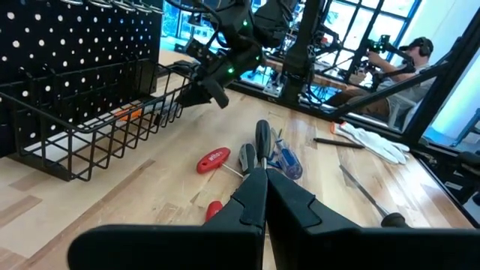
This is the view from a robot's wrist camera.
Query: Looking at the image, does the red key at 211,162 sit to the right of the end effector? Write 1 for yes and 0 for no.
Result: 0
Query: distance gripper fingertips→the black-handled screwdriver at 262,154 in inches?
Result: Approx. 10.5 in.
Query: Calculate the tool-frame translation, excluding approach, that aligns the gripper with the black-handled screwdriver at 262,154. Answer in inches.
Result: Right 0.8 in / down 3.9 in.
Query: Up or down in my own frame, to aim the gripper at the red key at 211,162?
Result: Down.
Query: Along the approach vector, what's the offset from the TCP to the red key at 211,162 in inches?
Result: Approx. 8.6 in.
